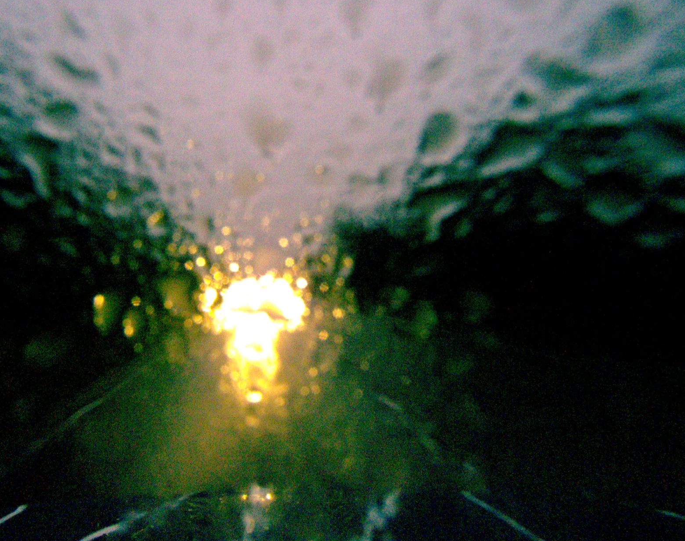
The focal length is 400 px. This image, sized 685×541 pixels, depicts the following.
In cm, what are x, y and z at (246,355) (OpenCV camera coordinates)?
(-219, 193, 876)

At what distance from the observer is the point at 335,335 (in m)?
12.8

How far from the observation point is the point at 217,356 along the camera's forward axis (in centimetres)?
899

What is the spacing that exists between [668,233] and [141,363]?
49.4 ft

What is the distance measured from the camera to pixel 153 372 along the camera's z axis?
721 cm

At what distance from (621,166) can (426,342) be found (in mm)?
8279

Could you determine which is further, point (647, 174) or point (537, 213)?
point (537, 213)

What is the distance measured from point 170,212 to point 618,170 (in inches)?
2402

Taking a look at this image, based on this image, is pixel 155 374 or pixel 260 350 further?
pixel 260 350

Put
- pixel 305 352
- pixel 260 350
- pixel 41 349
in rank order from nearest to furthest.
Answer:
pixel 260 350 → pixel 305 352 → pixel 41 349

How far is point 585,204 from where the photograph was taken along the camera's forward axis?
15.3m

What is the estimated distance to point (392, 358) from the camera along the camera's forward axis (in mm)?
8844

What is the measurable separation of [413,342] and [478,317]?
6.60 metres

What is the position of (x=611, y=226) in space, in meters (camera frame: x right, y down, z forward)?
(9.44, -1.53, 16.90)

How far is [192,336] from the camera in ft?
41.2

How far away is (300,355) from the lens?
9.10m

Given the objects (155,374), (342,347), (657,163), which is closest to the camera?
(155,374)

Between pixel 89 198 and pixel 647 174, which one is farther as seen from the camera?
pixel 89 198

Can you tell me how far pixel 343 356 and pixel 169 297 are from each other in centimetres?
3819

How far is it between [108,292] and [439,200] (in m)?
22.0

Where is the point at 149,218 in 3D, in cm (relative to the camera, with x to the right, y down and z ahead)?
(-2984, -807, 5777)

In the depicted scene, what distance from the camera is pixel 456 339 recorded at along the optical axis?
1157 cm

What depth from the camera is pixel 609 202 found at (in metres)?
13.8
